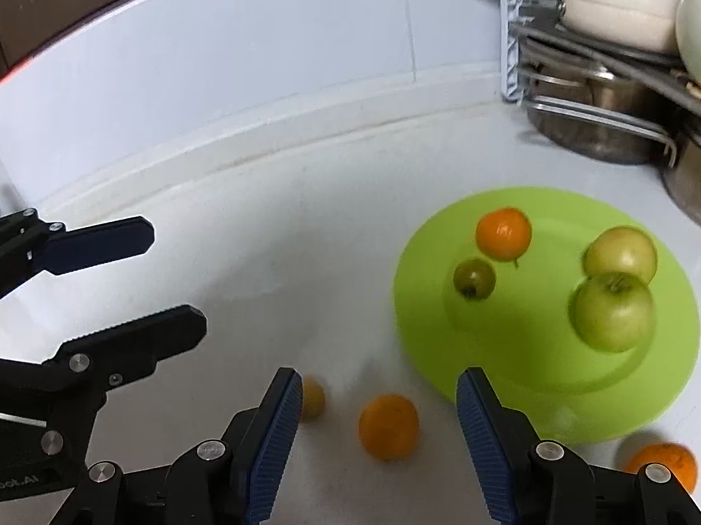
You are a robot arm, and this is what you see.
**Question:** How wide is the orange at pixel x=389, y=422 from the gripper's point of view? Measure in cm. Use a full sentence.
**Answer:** The span of the orange at pixel x=389, y=422 from edge to edge is 3.0 cm.

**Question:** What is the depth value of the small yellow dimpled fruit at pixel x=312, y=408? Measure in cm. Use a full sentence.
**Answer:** Measured from the camera, the small yellow dimpled fruit at pixel x=312, y=408 is 20.6 cm away.

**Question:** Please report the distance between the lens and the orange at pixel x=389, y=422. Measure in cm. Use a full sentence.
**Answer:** The orange at pixel x=389, y=422 lies at roughly 18.2 cm from the camera.

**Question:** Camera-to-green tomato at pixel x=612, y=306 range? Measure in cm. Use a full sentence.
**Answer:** In camera coordinates, the green tomato at pixel x=612, y=306 has a depth of 18.9 cm.

